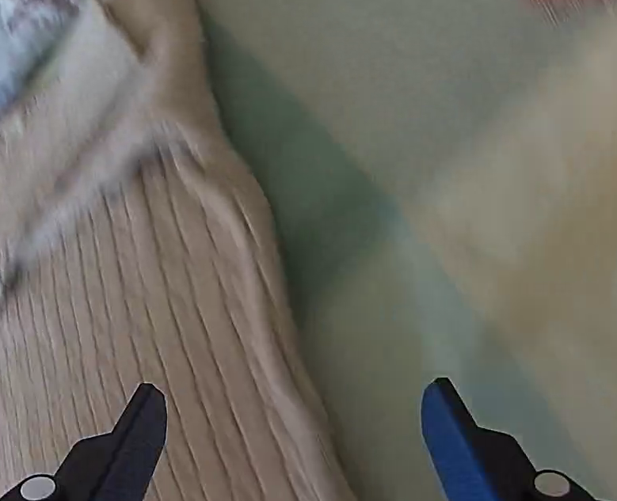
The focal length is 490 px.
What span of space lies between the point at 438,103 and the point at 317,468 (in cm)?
12.1

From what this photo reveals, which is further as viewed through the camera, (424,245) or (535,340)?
(424,245)

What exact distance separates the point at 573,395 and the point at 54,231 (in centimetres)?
26.3

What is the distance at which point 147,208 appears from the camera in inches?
8.15

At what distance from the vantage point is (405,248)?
146 mm

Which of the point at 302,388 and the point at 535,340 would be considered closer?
the point at 535,340

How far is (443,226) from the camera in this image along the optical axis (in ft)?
0.461

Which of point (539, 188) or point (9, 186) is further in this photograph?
point (9, 186)

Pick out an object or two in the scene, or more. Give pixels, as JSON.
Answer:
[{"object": "sweater", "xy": [168, 384]}]

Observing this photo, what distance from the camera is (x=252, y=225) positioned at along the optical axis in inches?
6.42

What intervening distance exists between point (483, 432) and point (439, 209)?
0.074 m

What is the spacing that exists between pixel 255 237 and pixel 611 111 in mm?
121

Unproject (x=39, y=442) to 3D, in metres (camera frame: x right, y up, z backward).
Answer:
(-0.143, -0.102, -0.217)

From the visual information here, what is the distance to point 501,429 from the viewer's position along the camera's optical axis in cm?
11.7

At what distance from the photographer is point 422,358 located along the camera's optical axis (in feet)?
0.439

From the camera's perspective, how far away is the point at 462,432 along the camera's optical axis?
0.288 ft

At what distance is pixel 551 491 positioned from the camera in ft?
0.228

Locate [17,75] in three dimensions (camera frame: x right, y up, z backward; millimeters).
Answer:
(-227, 140, -317)
